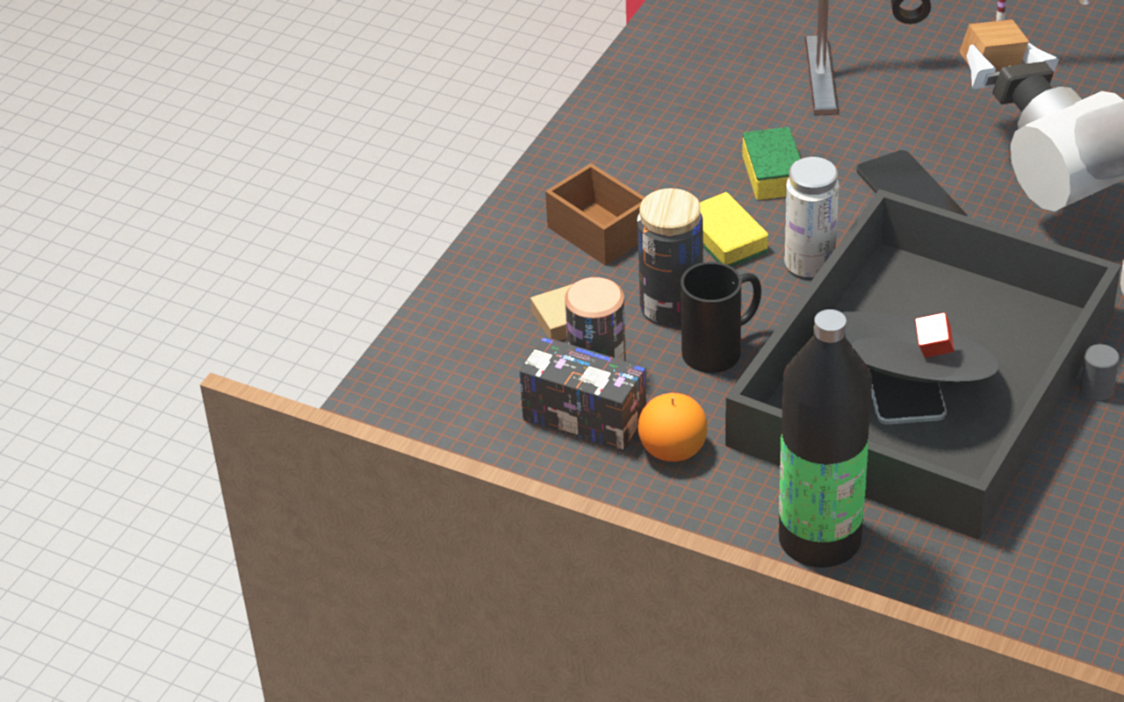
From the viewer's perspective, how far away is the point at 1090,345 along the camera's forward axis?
2.67 meters

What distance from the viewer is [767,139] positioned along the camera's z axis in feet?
9.64

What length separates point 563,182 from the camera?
2863 mm

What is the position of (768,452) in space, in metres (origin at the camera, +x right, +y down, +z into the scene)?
(0.226, 0.111, 2.574)

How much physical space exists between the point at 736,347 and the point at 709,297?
66 millimetres

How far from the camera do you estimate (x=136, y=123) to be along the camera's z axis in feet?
14.79

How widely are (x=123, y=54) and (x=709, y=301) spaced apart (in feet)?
7.76

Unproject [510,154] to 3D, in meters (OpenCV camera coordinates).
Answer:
(-0.096, -0.367, 4.392)

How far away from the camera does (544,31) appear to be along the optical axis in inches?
184.00

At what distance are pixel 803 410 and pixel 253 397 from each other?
562 millimetres

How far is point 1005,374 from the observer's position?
2.67 m

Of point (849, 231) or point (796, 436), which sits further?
point (849, 231)

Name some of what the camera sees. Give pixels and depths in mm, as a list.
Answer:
- block (934, 335): 2617 mm

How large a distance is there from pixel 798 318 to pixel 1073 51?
71.0 centimetres

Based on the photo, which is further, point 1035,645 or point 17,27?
point 17,27

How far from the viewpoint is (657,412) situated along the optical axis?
255.3cm

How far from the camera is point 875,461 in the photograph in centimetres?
249.4
